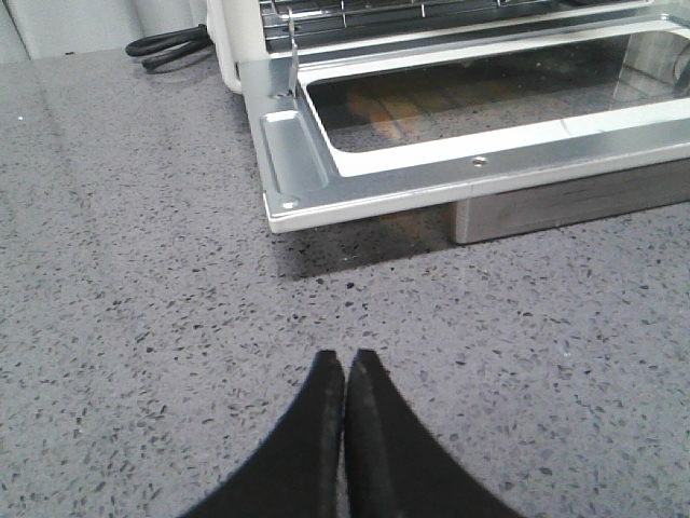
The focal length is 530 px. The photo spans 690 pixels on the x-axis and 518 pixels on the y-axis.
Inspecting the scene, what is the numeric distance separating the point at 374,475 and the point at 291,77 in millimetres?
250

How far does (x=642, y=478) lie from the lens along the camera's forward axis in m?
0.137

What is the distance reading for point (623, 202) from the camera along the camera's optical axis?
0.225 metres

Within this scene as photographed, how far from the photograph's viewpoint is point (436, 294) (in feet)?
0.655

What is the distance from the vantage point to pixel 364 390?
9.3 cm

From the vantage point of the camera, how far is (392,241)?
0.229m

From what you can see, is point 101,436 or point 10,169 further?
point 10,169

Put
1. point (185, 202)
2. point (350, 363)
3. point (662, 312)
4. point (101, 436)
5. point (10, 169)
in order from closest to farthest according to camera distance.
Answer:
point (350, 363), point (101, 436), point (662, 312), point (185, 202), point (10, 169)

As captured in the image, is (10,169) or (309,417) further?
(10,169)

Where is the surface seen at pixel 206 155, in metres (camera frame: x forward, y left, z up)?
(0.314, 0.082, 0.048)

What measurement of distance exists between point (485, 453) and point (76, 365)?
0.139 meters

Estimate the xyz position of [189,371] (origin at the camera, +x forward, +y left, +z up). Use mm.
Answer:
(180, 53, -45)

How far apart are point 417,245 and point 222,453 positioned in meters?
0.113

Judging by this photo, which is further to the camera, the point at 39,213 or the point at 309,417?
the point at 39,213

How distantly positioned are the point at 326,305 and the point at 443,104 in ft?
0.640

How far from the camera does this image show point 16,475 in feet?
0.506

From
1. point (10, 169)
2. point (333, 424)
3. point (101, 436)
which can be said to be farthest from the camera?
point (10, 169)

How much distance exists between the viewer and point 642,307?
7.29 inches

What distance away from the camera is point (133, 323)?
20.2cm

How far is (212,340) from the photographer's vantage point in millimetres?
190

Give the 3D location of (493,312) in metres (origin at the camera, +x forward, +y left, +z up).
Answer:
(0.189, -0.052, -0.027)

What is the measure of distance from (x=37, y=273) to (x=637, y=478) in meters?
0.234

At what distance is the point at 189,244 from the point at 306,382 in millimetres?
160
